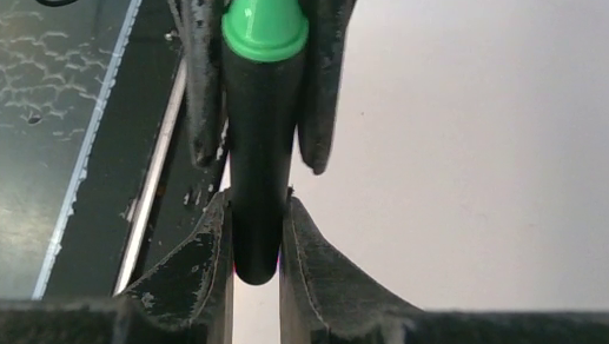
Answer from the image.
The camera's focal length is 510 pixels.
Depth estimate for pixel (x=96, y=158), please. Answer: 430 millimetres from the camera.
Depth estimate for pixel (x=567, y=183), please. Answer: 374 millimetres from the camera.
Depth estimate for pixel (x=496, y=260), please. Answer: 365 millimetres from the camera.
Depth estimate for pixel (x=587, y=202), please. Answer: 369 millimetres from the camera.
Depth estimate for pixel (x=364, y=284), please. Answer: 87 millimetres from the camera.
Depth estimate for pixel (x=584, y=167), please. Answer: 376 millimetres from the camera.
